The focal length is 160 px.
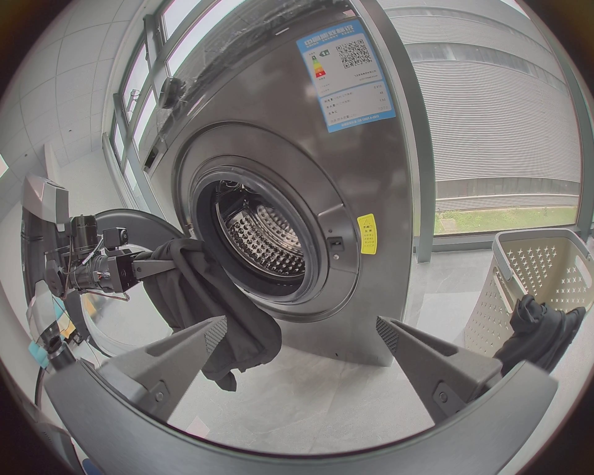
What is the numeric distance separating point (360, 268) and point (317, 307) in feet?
0.506

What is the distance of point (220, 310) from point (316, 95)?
305 mm

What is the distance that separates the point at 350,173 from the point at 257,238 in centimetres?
43.5

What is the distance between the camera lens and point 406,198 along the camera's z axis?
145 mm

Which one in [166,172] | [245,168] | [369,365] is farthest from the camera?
[369,365]

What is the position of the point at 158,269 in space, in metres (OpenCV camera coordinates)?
(-0.211, 0.050, 0.194)

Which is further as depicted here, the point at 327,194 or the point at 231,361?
the point at 231,361

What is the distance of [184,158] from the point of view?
0.252 m

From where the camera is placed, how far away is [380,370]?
37.1cm

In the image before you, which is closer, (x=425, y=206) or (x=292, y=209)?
(x=292, y=209)

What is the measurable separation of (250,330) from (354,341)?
25.2 centimetres

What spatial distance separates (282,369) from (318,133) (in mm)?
669

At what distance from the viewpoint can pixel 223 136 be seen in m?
0.197

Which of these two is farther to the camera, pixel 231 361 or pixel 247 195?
pixel 247 195

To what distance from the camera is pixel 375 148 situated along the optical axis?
0.134 meters

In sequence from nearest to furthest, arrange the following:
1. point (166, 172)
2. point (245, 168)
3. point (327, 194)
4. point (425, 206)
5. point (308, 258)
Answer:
point (327, 194) → point (245, 168) → point (308, 258) → point (166, 172) → point (425, 206)

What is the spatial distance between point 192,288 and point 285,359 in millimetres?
489

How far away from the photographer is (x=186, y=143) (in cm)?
22.7

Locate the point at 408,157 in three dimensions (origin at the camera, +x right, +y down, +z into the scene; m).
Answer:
(0.107, -0.077, 0.127)

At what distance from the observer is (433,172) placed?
47.3cm

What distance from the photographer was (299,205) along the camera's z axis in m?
0.216

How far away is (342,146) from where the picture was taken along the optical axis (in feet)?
0.478

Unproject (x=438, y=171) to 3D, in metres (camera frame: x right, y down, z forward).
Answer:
(0.640, -0.299, 0.556)
